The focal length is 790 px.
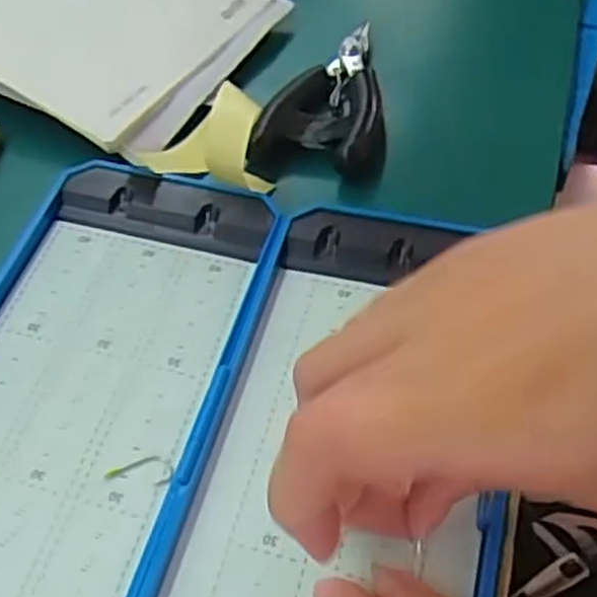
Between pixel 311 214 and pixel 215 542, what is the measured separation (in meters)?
0.13

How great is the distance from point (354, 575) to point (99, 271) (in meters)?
0.14

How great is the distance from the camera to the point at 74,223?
0.30 meters

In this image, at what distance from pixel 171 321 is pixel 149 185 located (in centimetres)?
6.4

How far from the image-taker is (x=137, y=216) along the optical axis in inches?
11.69

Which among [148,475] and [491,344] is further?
[148,475]

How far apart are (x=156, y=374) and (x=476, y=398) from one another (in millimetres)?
121

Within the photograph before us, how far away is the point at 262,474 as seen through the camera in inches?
9.16

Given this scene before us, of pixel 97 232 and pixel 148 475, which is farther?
pixel 97 232

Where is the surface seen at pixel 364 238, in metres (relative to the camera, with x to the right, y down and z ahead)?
(0.023, -0.020, 0.289)

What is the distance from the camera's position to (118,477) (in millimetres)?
229

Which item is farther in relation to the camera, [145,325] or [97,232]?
[97,232]

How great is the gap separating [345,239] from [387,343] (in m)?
0.10

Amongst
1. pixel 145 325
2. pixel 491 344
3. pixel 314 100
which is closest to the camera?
pixel 491 344

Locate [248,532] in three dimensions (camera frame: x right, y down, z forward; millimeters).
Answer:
(-14, 67, 219)

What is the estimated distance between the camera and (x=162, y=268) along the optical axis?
28.6 centimetres

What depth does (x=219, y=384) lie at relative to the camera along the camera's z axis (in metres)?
0.24

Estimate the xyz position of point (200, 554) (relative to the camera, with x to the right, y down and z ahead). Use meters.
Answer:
(-0.028, 0.072, 0.213)

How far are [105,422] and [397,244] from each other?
0.12 metres

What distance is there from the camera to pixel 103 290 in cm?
27.8

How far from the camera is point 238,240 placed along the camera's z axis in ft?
0.96

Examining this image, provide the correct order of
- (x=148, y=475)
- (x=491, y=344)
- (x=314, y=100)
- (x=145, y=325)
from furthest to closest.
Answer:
(x=314, y=100) → (x=145, y=325) → (x=148, y=475) → (x=491, y=344)

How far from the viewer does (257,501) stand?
22.6 cm
